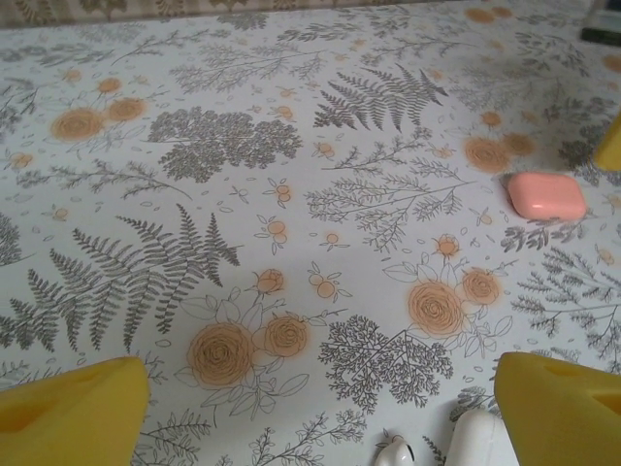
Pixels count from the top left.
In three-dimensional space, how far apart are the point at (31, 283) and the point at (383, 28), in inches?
17.6 in
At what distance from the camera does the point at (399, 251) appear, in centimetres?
28.7 cm
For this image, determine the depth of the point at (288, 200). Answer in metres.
0.302 m
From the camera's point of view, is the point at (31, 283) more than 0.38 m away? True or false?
false
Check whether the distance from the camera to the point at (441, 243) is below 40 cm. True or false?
true
